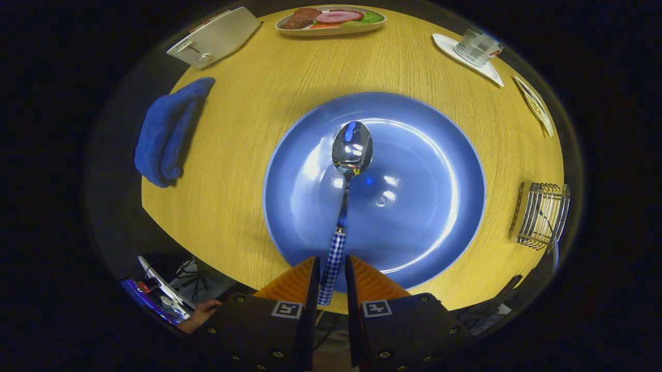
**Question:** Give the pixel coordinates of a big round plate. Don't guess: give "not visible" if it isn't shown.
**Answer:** (414, 206)

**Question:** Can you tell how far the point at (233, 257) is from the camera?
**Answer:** The point at (233, 257) sits about 0.178 metres away.

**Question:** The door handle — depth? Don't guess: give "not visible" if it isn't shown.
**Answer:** not visible

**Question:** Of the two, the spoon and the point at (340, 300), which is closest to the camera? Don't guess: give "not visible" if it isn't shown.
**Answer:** The spoon is closest.

